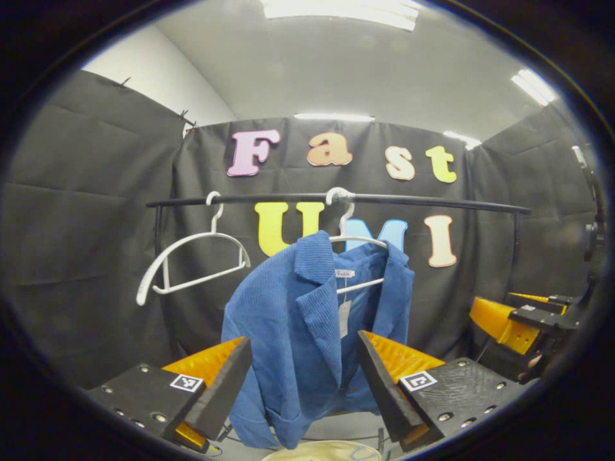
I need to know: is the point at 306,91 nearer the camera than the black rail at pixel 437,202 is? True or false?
false

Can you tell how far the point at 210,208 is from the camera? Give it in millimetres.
1005 millimetres

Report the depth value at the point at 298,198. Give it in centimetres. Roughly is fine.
38 centimetres

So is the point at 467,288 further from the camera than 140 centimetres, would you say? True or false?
false

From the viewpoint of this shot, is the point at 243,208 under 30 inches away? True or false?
false

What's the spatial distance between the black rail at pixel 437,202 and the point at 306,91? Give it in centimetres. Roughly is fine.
262 centimetres

